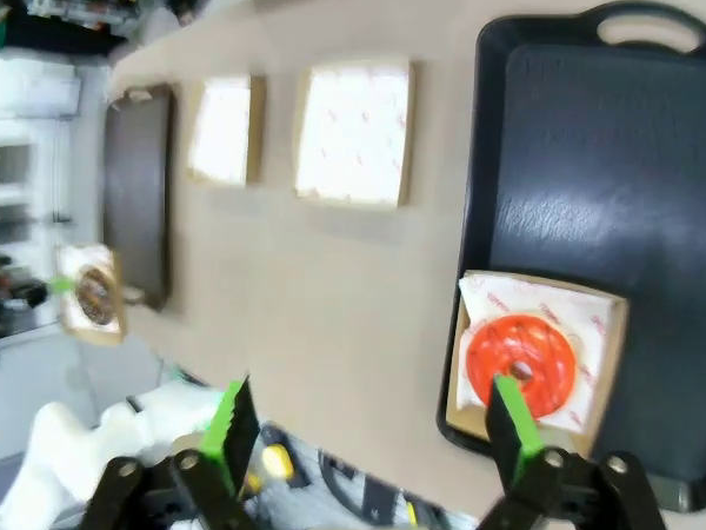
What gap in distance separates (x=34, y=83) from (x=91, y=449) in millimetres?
3392

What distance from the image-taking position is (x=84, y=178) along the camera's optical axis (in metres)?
2.925

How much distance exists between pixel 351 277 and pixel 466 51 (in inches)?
10.05

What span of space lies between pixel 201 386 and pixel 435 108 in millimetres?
779

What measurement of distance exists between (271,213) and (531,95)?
12.76 inches

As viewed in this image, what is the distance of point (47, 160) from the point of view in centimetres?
296.9

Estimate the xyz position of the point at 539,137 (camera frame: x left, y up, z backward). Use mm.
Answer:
(-151, 104, -315)

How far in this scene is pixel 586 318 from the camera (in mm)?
293

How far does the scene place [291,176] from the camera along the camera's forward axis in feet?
1.580

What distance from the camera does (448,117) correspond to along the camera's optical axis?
364 millimetres

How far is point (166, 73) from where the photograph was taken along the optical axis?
24.38 inches

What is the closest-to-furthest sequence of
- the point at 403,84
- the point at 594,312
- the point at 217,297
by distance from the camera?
the point at 594,312 → the point at 403,84 → the point at 217,297

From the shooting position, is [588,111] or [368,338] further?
[368,338]

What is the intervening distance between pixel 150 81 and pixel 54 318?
3.781m

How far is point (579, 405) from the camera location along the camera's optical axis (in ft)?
0.966

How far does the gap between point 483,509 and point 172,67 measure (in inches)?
30.10

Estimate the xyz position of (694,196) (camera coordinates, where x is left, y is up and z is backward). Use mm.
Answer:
(-259, 53, -247)

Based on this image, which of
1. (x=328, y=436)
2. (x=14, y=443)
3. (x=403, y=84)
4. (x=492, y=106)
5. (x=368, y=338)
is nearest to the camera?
(x=492, y=106)

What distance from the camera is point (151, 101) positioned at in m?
0.647

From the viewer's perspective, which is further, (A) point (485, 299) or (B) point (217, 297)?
(B) point (217, 297)

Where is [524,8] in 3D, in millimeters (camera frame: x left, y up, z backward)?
(-148, 224, -305)

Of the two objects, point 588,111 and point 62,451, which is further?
point 62,451

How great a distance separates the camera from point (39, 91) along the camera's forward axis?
2617mm
